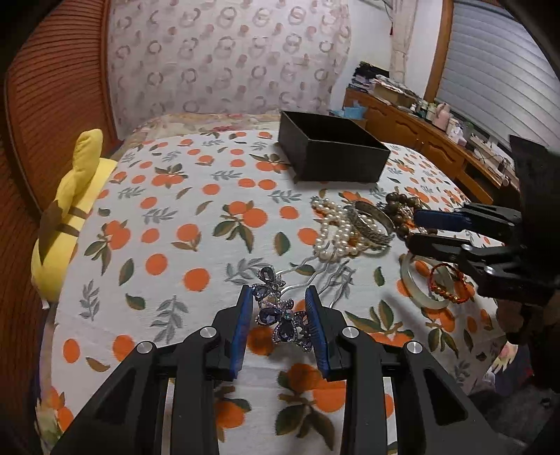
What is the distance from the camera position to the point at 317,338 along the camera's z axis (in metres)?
0.082

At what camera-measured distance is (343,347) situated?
7.4 cm

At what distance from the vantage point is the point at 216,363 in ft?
0.216

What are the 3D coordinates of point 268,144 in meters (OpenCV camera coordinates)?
(-0.018, -0.155, 0.333)

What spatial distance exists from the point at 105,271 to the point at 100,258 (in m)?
0.019

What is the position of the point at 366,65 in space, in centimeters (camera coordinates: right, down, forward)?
(90.0, -179.1, 155.3)

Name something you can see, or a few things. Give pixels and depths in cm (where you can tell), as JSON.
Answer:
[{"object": "patterned curtain", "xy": [228, 56], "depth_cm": 138.0}, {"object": "orange-print cloth", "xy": [168, 217], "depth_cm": 19.6}, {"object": "yellow plush toy", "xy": [67, 217]}, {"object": "purple jewelled butterfly hairpin", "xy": [280, 313], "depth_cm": 12.8}]

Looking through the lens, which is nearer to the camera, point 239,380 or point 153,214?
point 239,380

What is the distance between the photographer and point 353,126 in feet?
1.060

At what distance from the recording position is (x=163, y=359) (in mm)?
66

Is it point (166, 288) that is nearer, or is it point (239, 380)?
point (239, 380)

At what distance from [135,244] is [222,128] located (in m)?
1.124

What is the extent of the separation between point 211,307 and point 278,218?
0.110 metres

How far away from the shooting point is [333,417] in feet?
0.326

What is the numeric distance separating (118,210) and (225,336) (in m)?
0.210

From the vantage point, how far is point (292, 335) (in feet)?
0.390

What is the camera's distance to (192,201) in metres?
0.216

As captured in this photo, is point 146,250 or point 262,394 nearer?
point 262,394
